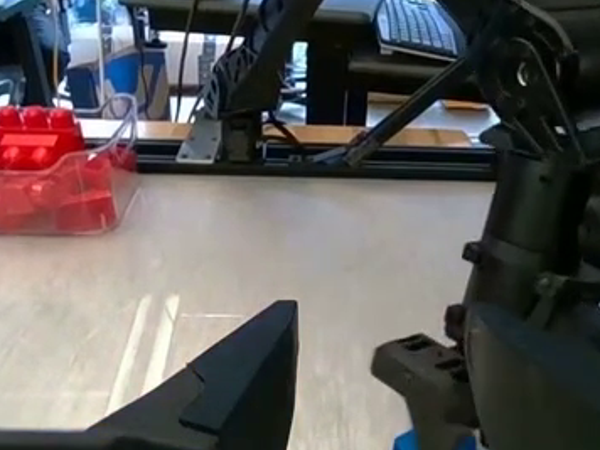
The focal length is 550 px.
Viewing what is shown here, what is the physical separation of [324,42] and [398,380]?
2.598ft

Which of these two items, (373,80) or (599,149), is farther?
(373,80)

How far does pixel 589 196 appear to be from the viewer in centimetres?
27.5

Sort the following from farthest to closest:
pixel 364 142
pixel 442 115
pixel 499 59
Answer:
pixel 442 115 → pixel 364 142 → pixel 499 59

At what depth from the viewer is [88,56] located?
2521 mm

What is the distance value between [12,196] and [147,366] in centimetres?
26.3

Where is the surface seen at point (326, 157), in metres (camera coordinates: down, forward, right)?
(-0.091, 0.740, 0.036)

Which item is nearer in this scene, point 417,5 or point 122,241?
point 122,241

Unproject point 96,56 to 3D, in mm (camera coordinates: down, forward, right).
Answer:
(-768, 2522, -923)

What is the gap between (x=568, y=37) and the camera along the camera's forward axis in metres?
0.248

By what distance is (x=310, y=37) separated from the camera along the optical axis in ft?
3.136

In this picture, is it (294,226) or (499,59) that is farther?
(294,226)

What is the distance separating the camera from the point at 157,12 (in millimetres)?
1007

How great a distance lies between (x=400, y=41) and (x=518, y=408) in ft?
3.141

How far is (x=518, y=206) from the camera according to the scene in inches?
11.38

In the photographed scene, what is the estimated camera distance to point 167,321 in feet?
1.650

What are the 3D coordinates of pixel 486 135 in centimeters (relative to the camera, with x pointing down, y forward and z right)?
(-5.4, 32.6, 11.3)

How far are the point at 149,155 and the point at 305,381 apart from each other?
1.410ft

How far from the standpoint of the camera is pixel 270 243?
60.9 centimetres

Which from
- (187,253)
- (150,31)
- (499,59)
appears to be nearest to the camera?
(499,59)

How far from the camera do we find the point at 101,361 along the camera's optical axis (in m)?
0.463

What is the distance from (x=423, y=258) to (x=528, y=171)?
316mm

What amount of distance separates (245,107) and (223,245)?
19.3 cm
